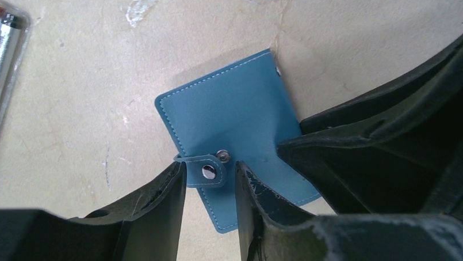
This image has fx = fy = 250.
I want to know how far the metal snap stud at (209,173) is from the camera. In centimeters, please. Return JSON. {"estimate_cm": 15.7}
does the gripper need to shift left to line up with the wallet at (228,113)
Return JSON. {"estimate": false}
